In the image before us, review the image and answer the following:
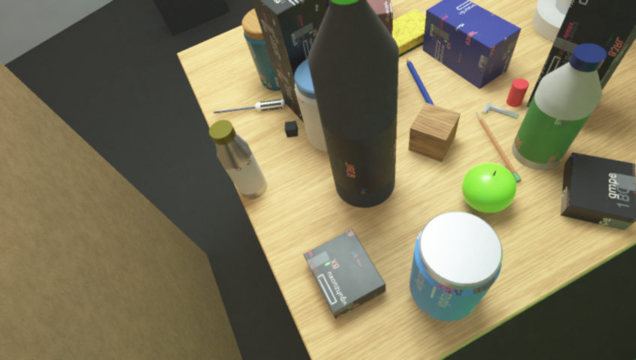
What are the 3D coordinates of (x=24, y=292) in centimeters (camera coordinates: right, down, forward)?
(-36.0, 13.8, 46.8)

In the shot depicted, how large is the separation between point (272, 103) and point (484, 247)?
429mm

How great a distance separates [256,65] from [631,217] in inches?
22.31

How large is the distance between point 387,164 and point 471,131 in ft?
0.634

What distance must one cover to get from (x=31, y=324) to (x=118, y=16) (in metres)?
2.543

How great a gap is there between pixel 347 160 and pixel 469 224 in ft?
0.501

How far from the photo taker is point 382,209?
1.750 feet

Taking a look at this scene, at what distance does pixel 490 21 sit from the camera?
1.915 feet

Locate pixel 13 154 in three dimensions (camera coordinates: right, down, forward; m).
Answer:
(-0.465, -0.039, 0.582)

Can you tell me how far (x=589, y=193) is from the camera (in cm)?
46.9

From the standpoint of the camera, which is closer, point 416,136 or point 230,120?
point 416,136

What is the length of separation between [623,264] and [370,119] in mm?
1270

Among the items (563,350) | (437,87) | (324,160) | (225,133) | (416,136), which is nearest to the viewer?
(225,133)

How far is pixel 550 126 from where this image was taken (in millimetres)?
459

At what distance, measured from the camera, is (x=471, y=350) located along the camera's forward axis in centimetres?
114.2

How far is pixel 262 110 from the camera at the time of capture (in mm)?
663

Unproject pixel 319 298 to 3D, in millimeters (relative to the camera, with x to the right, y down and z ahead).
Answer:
(1, 150, 480)

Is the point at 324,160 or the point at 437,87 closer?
the point at 324,160

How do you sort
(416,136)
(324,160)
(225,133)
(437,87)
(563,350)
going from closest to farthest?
(225,133)
(416,136)
(324,160)
(437,87)
(563,350)

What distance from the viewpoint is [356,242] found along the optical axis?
481 millimetres

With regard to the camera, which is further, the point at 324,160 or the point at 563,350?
the point at 563,350

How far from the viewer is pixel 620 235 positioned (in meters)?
0.466

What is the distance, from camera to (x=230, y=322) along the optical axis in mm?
1298
